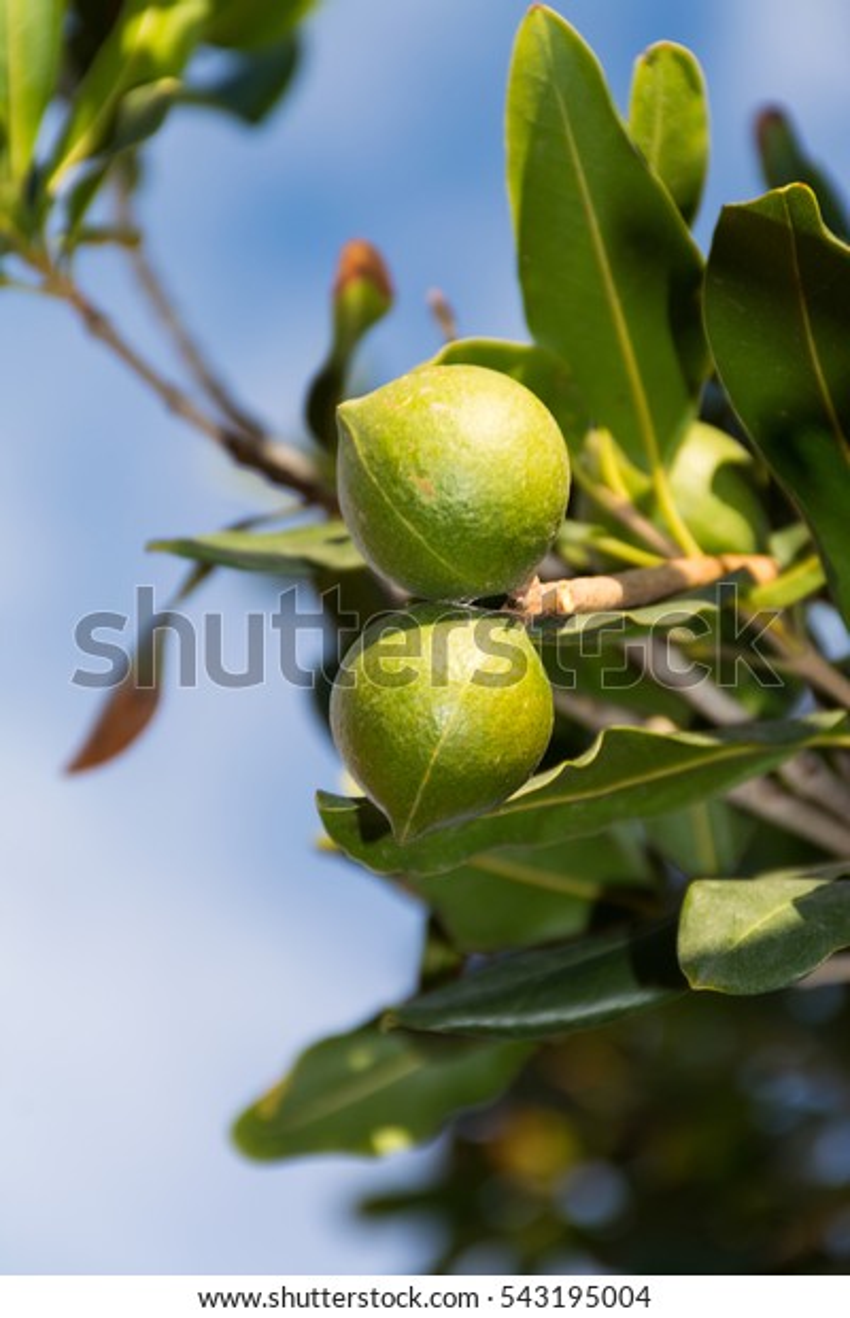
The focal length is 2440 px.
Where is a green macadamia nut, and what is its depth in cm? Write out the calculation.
Location: (440, 713)
Edge pixels: (383, 810), (500, 615)
Span in pixels = √((500 - 383)² + (810 - 615)²) = 227 px
Real span ≈ 3.0 cm
Distance = focal length × real span / span in pixels = 2440 × 3.0 / 227 = 32.2 cm
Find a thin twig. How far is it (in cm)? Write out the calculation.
Location: (192, 413)
Edge pixels: (43, 285), (332, 509)
Span in pixels = √((332 - 43)² + (509 - 285)²) = 366 px
Real span ≈ 6.6 cm
Distance = focal length × real span / span in pixels = 2440 × 6.6 / 366 = 44.0 cm
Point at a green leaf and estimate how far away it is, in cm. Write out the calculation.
Location: (553, 989)
Edge pixels: (387, 1023), (674, 964)
Span in pixels = √((674 - 387)² + (1023 - 964)²) = 293 px
Real span ≈ 4.5 cm
Distance = focal length × real span / span in pixels = 2440 × 4.5 / 293 = 37.5 cm
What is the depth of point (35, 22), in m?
0.439
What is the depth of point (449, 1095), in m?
0.488
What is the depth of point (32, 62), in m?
0.441
